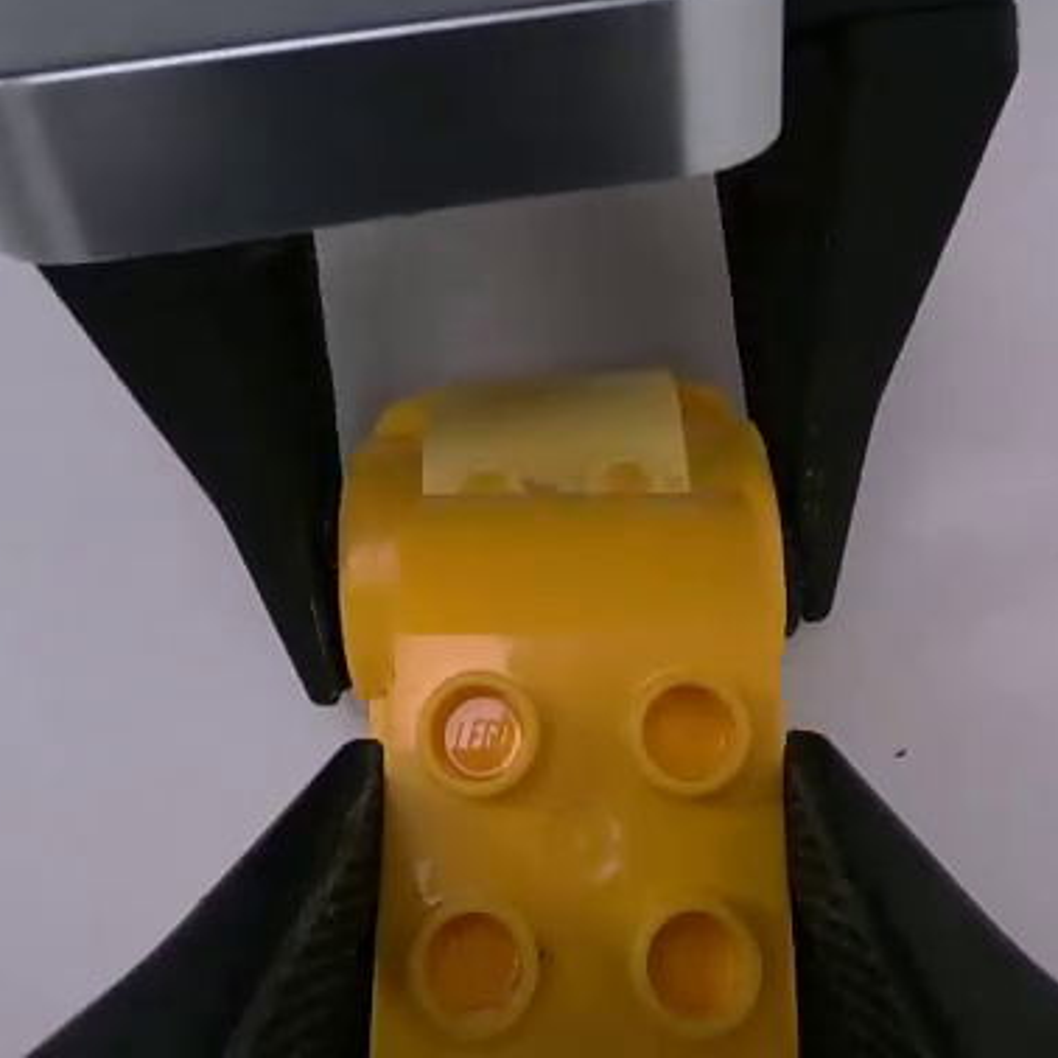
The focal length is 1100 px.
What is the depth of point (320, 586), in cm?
13.1
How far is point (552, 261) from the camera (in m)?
0.186
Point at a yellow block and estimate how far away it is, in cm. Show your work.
Location: (563, 566)
Endpoints: (374, 726), (779, 714)
Size in the image = √((779 − 374)² + (726 − 714)²) = 405 px
True size ≈ 3.2 cm
Depth = focal length × true size / size in the image = 1100 × 3.2 / 405 = 8.7 cm
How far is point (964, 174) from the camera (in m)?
0.112
